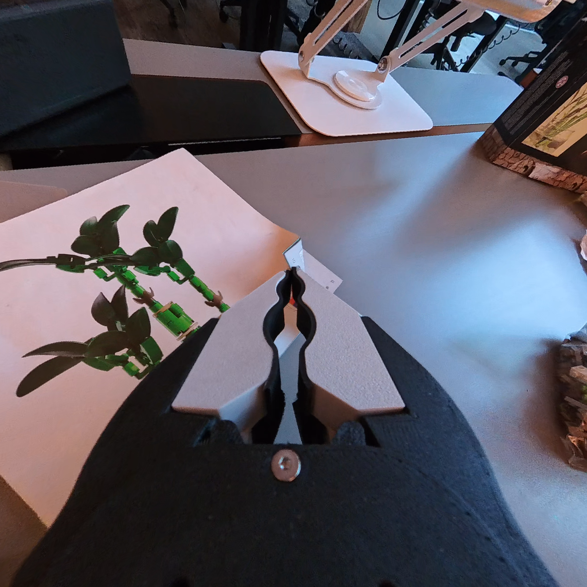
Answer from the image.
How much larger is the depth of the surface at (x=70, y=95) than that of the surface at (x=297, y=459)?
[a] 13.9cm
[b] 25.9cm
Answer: [a]
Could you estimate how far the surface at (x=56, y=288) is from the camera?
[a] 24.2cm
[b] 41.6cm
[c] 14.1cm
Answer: [c]
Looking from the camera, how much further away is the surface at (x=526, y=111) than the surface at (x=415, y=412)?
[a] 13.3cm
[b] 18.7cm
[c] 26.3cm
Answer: [c]
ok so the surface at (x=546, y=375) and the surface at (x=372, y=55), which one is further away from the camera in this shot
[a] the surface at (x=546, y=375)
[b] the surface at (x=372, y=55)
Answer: [b]
